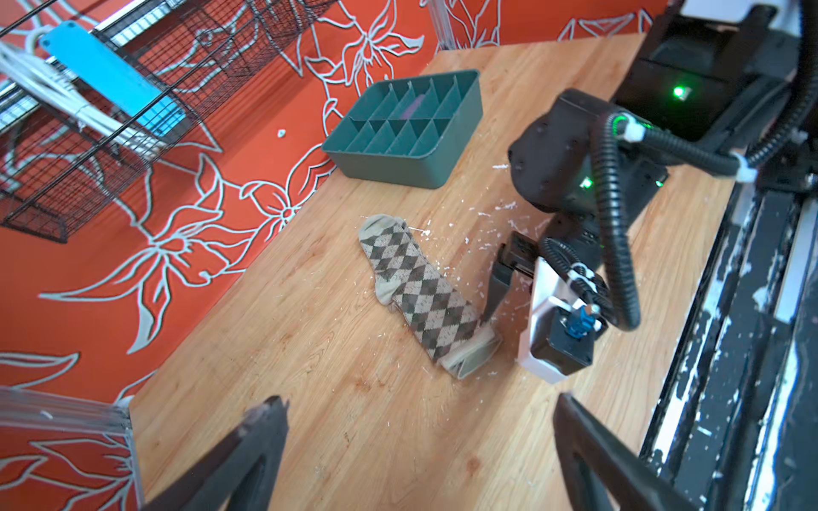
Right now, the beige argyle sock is 33.7 cm from the gripper tips.
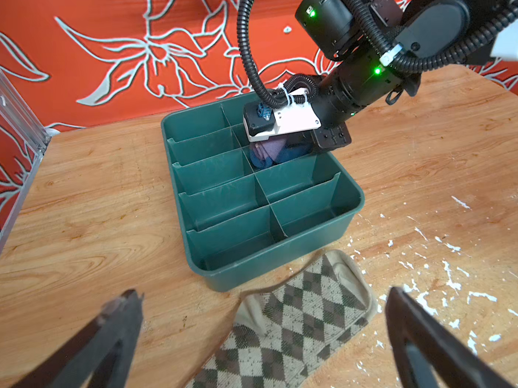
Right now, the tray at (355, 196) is 27.9 cm from the gripper tips.
